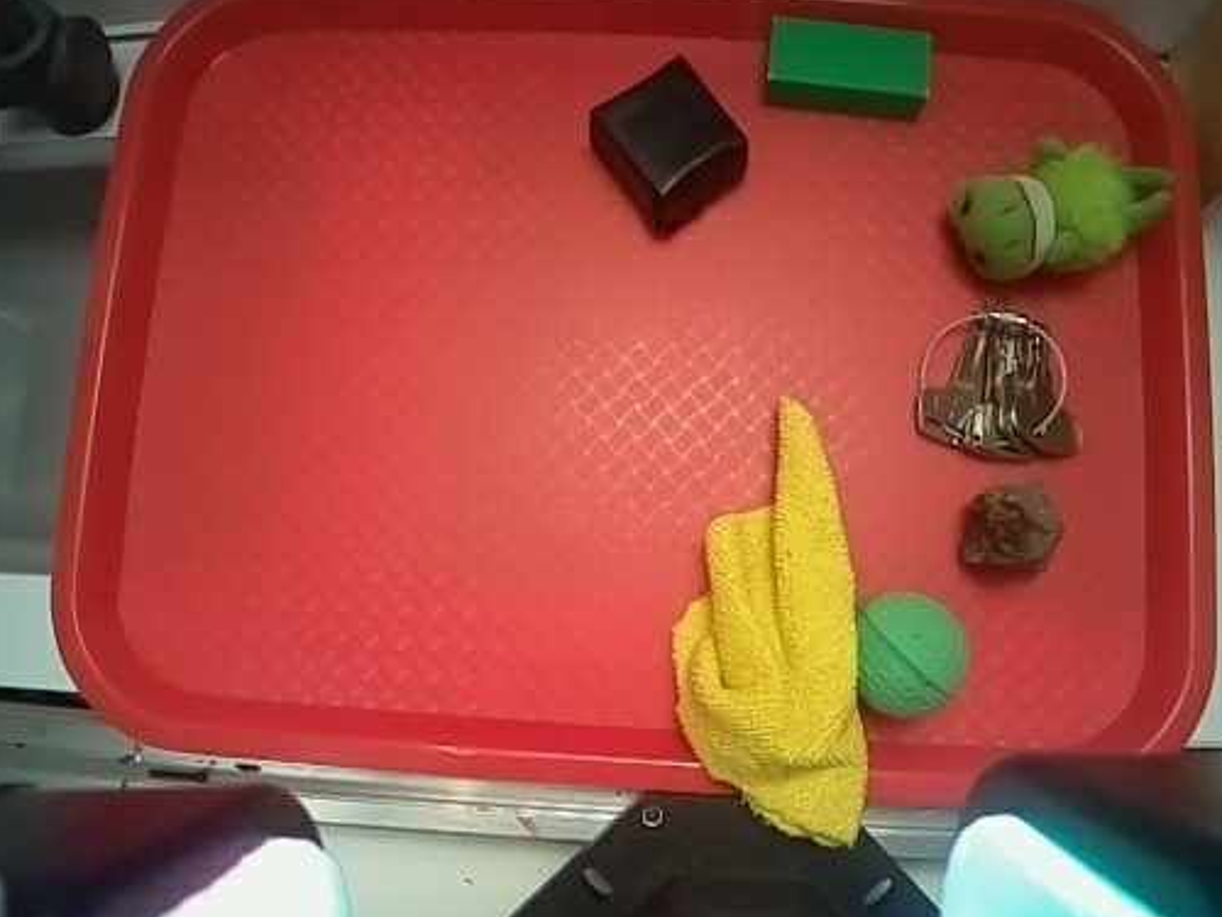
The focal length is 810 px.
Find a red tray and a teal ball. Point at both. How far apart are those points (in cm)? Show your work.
Red tray: pixel (362, 561), depth ≈ 31.7 cm
Teal ball: pixel (915, 656), depth ≈ 27.9 cm
Gap across the image ≈ 20.6 cm
Depth gap = 31.7 − 27.9 = 3.8 cm
Straight-line distance = √(gap across the image² + depth gap²) = √(20.6² + 3.8²) = 20.9 cm
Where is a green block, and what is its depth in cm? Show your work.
Pixel: (849, 64)
Edge pixels: (769, 59), (931, 78)
Size in the image = √((931 − 769)² + (78 − 59)²) = 163 px
Real size ≈ 6.8 cm
Distance = focal length × real size ÷ size in the image = 810 × 6.8 ÷ 163 = 33.8 cm
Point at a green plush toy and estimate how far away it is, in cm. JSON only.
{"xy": [1057, 213], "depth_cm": 30.2}
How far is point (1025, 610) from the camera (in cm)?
31.2
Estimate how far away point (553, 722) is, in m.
0.309
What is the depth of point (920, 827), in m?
0.296
